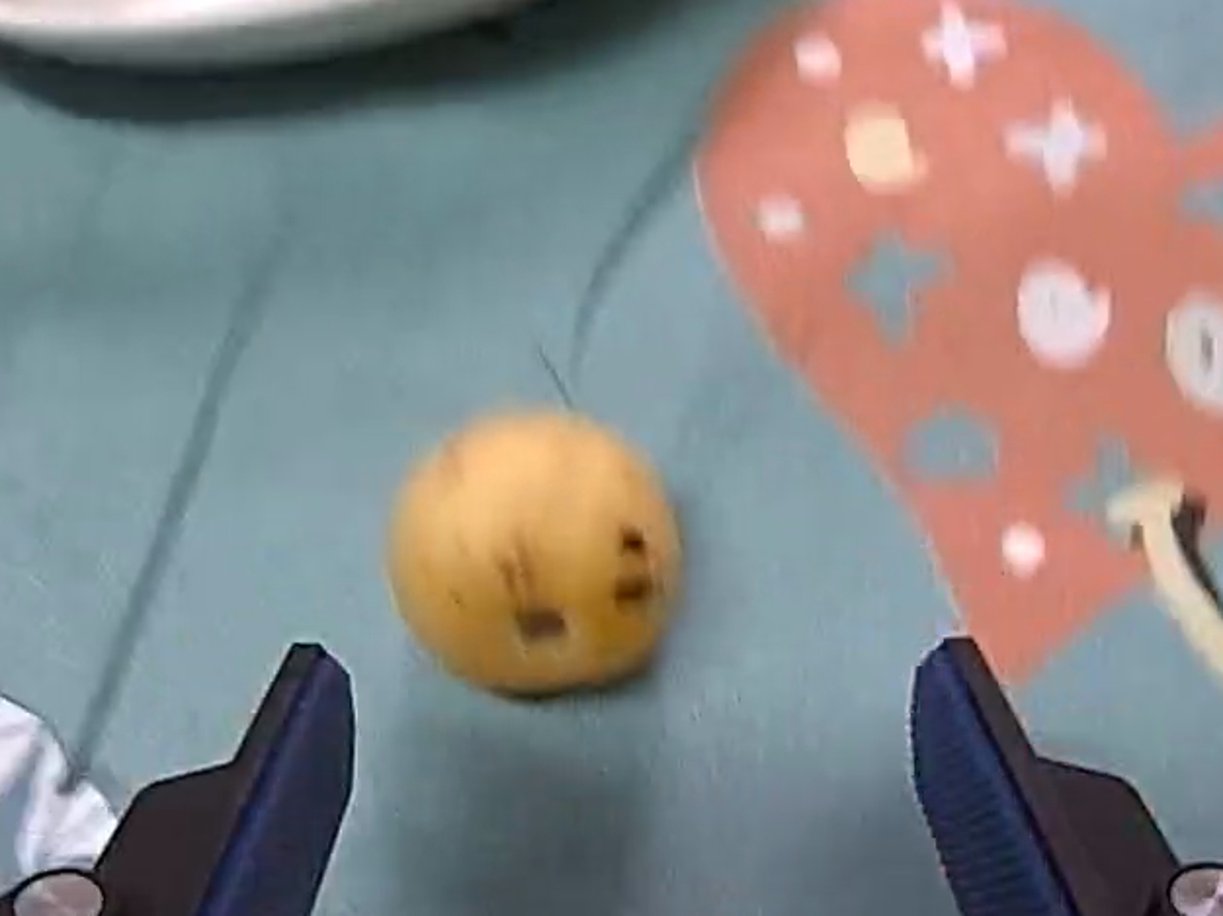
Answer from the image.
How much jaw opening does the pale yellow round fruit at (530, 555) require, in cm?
3.8

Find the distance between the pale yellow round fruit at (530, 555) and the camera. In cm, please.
14.7

